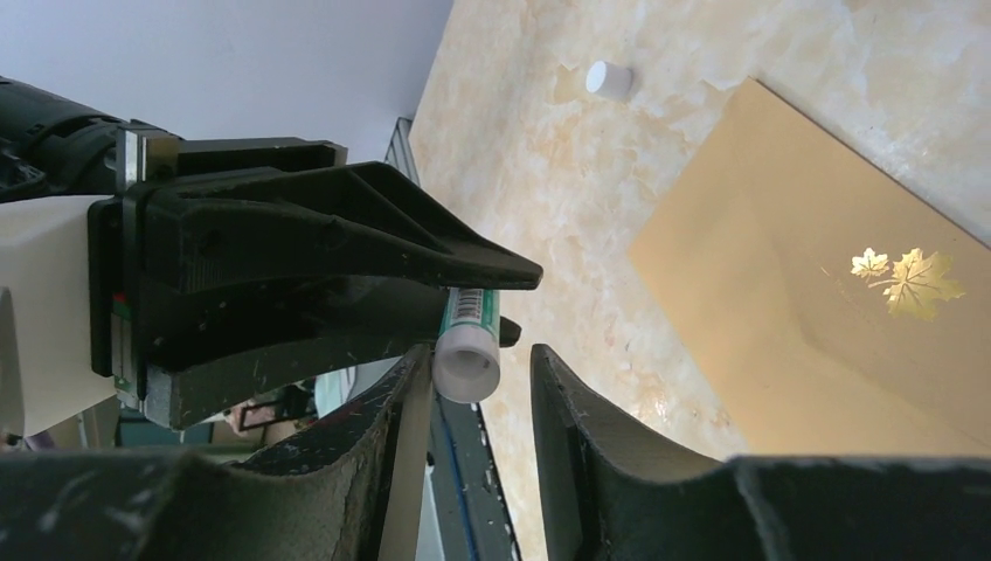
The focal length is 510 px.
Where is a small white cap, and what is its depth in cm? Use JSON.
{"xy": [609, 78], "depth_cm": 30.1}
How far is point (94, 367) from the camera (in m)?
0.133
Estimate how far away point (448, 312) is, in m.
0.164
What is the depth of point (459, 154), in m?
0.550
